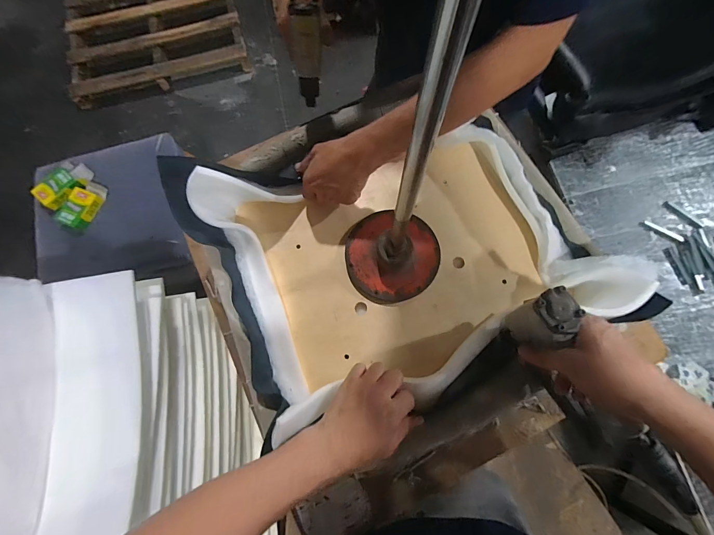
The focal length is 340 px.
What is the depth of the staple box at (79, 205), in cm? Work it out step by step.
Edges: (93, 190), (66, 227)
Real size ≈ 13.4 cm
Size in the image = √((93 - 66)² + (227 - 190)²) = 46 px
Depth = focal length × real size / size in the image = 340 × 13.4 / 46 = 99.0 cm
